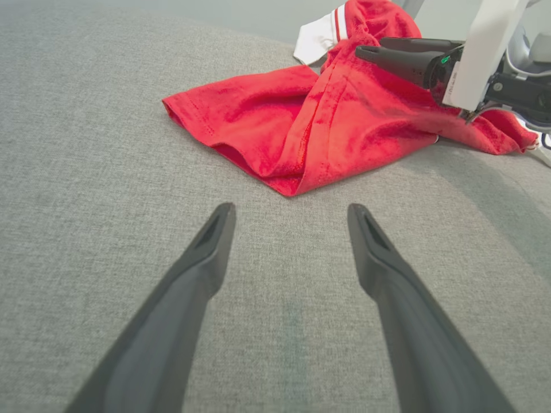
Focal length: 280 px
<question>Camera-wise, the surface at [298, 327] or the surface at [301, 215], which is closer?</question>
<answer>The surface at [298, 327] is nearer.</answer>
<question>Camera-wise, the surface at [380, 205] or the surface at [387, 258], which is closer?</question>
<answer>The surface at [387, 258] is nearer.</answer>
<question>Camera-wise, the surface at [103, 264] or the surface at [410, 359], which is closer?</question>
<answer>The surface at [410, 359] is nearer.</answer>
